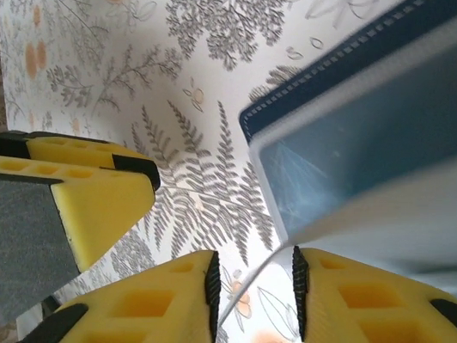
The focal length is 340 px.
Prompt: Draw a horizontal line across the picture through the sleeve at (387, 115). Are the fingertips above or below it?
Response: below

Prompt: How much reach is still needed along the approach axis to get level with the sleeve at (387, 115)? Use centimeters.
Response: 2.7 centimeters

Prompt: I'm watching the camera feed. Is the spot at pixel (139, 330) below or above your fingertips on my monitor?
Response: below

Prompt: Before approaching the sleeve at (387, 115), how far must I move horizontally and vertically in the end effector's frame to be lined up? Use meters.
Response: right by 0.041 meters / up by 0.034 meters

